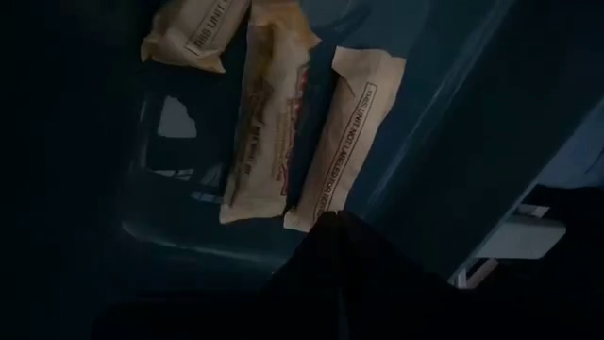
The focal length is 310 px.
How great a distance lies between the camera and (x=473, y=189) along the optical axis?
119 millimetres

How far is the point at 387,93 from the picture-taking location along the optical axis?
0.106m

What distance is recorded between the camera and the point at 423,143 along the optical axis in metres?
0.138

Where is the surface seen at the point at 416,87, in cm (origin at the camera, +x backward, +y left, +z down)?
(-12.5, -4.6, -3.5)

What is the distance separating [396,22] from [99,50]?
3.85 inches

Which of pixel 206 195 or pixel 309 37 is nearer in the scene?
pixel 309 37

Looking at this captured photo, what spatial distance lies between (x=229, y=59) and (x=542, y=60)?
0.358 feet

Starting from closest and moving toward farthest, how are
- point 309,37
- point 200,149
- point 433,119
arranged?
point 309,37
point 200,149
point 433,119

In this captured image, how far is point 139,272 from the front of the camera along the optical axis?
123mm

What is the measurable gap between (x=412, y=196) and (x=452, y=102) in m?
0.045

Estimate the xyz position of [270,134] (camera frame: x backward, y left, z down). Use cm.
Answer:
(-10.1, 1.1, -1.3)

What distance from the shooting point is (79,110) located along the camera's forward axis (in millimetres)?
96

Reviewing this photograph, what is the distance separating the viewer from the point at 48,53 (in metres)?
0.087

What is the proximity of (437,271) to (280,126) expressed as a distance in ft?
0.289

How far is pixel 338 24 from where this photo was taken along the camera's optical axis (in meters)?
0.104

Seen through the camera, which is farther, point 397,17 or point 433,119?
point 433,119

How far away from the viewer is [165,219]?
0.124m

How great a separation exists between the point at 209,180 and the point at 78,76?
53 millimetres

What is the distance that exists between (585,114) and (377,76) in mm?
66

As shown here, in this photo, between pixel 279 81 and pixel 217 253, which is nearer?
pixel 279 81

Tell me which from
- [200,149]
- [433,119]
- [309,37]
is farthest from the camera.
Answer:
[433,119]

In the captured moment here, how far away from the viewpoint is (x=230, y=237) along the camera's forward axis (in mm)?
138

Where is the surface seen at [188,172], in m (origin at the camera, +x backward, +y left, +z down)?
(-0.117, 0.044, 0.000)
